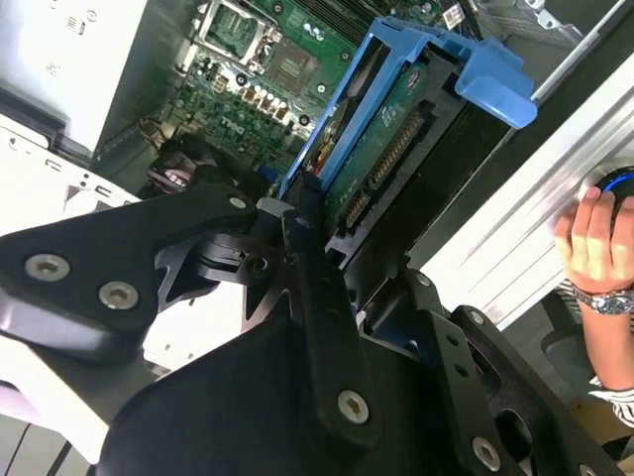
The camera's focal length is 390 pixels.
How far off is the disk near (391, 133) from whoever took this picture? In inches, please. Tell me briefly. Relative to the camera, the disk near (391, 133) sits at a depth of 4.7 inches.
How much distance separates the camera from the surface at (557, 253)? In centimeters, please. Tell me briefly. From the lens, the surface at (557, 253) is about 51.2 centimeters away.
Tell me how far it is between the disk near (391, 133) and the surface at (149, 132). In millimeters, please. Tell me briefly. A string stretched from the disk near (391, 133) to the surface at (149, 132) would measure 322 millimeters.
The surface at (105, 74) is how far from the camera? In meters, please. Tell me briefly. From where the picture was taken, the surface at (105, 74) is about 0.260 meters away.
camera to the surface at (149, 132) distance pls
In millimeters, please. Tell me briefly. Along the camera's viewing axis, the surface at (149, 132) is 375 millimeters out.
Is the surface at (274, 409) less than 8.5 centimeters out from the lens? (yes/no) Yes
